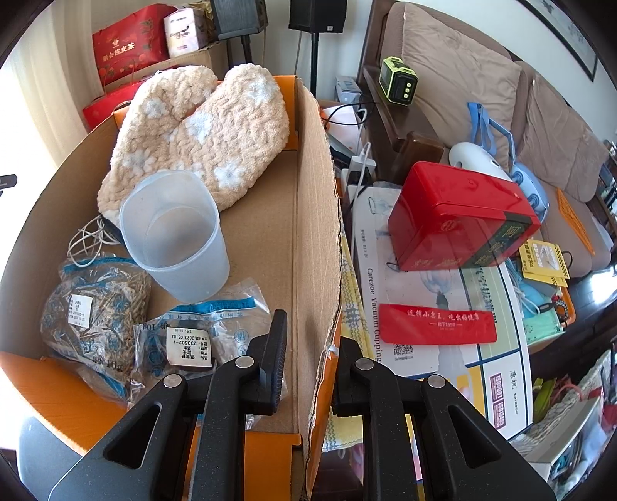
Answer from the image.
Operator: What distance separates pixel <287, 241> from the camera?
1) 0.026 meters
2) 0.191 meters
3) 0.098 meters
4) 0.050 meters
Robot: 2)
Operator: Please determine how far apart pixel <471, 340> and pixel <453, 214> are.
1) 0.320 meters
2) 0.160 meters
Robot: 2)
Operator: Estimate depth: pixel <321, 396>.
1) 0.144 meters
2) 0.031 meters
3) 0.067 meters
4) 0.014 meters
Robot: 3)
